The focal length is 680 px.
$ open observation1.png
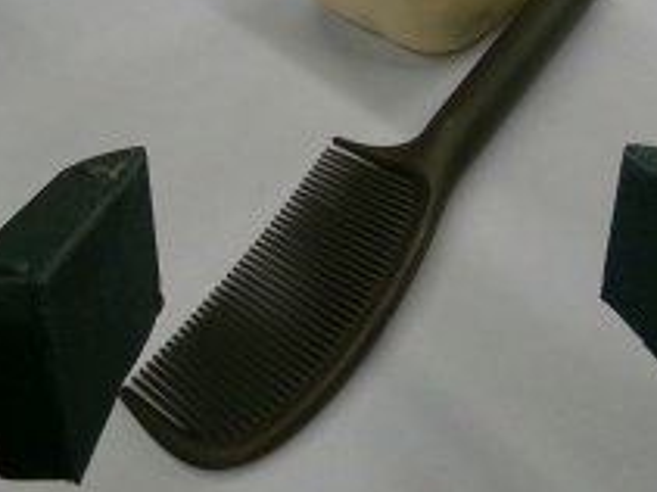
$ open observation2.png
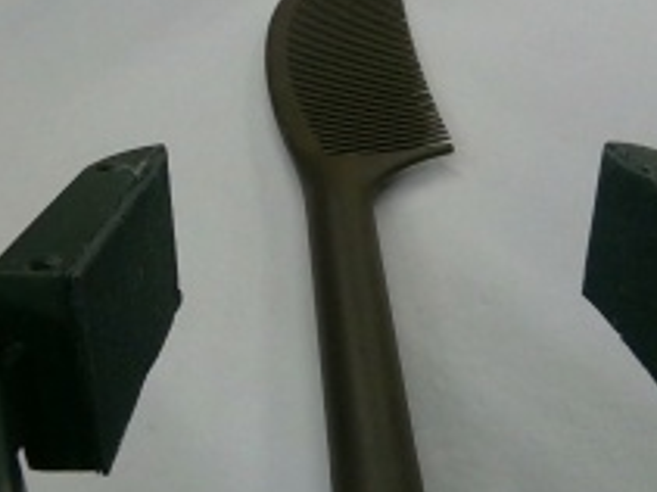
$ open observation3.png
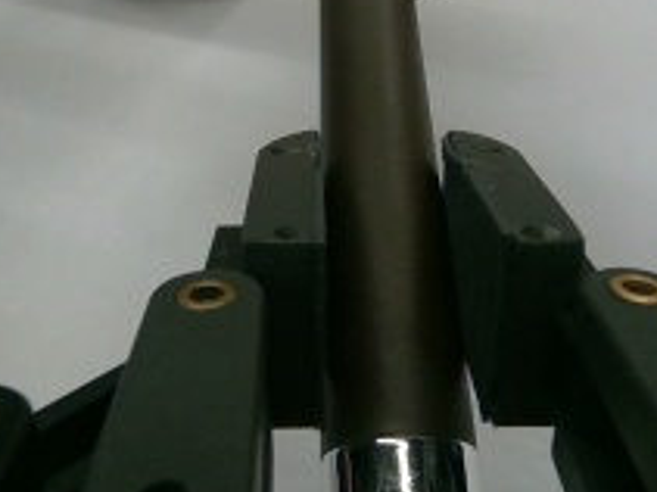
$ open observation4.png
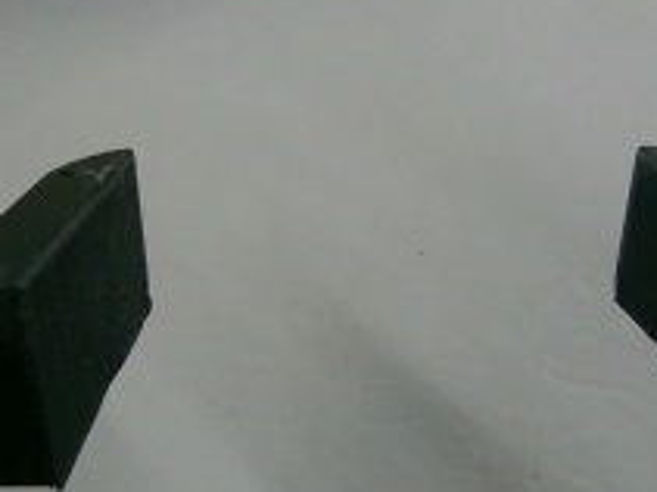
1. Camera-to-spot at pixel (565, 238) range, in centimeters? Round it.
17
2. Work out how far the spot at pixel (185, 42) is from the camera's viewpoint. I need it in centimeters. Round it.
23
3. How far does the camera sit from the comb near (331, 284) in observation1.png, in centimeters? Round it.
20
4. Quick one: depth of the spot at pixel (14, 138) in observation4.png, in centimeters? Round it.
21
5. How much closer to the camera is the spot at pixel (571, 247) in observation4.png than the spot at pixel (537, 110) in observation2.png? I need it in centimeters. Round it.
3
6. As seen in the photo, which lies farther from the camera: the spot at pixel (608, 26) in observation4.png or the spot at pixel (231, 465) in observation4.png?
spot at pixel (608, 26) in observation4.png
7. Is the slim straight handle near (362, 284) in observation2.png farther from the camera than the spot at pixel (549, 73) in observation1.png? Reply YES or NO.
NO.
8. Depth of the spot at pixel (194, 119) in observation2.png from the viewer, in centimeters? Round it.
24
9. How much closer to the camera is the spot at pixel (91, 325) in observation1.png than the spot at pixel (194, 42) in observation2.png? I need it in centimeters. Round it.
18
